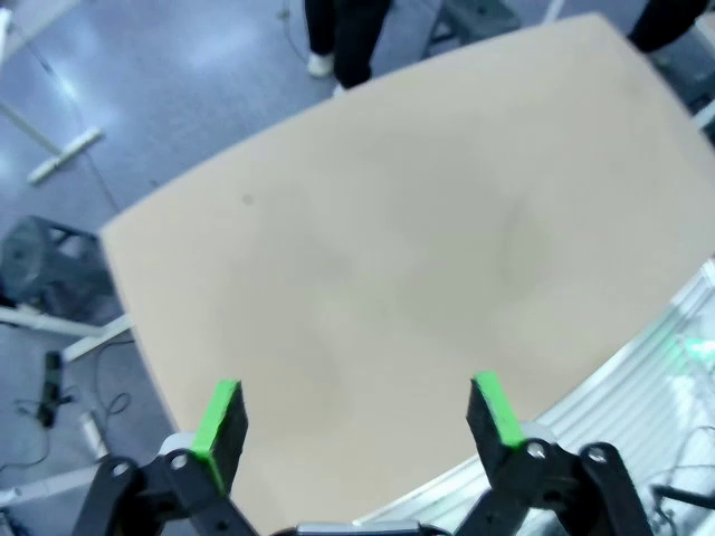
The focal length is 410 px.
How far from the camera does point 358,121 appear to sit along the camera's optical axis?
2.099 ft

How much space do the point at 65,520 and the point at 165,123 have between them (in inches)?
76.88

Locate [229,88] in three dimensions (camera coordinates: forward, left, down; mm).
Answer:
(1709, 598, -875)

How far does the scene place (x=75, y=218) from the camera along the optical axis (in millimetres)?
1588

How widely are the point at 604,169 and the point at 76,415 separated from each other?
1988 millimetres

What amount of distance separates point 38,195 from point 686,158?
2566 mm

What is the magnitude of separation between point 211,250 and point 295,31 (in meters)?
1.680

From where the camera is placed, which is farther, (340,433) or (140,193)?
(140,193)

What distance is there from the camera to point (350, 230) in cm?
59.7

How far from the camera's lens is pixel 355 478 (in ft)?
1.699

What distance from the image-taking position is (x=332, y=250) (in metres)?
0.591

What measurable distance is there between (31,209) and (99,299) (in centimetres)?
75.1

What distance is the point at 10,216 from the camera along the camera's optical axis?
160.4 centimetres

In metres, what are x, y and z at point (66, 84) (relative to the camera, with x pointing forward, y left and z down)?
(1.788, 1.742, -1.142)

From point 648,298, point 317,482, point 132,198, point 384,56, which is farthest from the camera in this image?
point 384,56

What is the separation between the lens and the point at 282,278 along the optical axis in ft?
1.912

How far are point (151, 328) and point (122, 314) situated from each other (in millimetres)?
1081

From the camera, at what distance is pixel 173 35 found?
1818 mm

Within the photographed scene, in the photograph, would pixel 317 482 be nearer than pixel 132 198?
Yes

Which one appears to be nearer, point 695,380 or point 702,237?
point 702,237

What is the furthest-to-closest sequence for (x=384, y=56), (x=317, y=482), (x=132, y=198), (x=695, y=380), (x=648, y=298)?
(x=384, y=56), (x=132, y=198), (x=695, y=380), (x=648, y=298), (x=317, y=482)

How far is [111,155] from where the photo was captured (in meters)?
1.653

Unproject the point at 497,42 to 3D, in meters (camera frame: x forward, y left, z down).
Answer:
(0.683, -0.281, -0.461)
